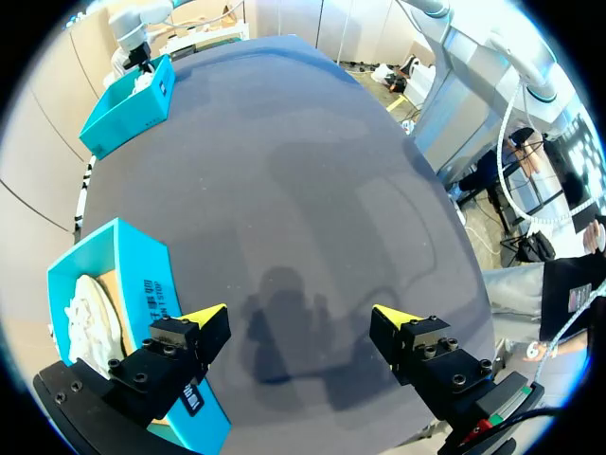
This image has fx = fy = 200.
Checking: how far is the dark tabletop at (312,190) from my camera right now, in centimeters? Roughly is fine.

38 cm

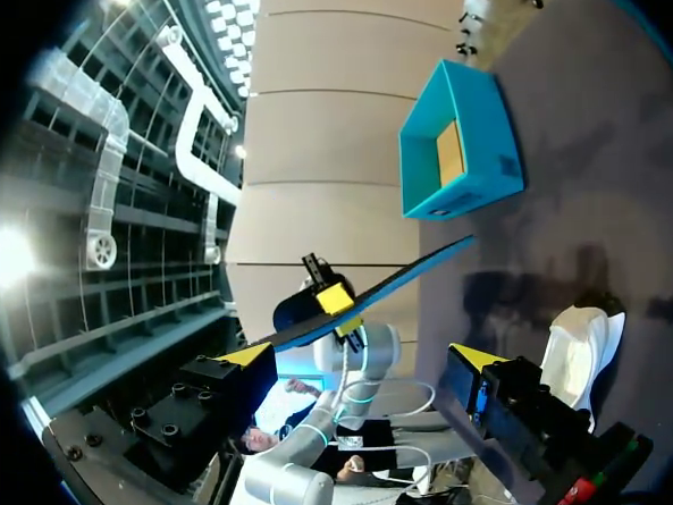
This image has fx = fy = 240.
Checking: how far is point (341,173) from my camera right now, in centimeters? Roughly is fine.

190 cm

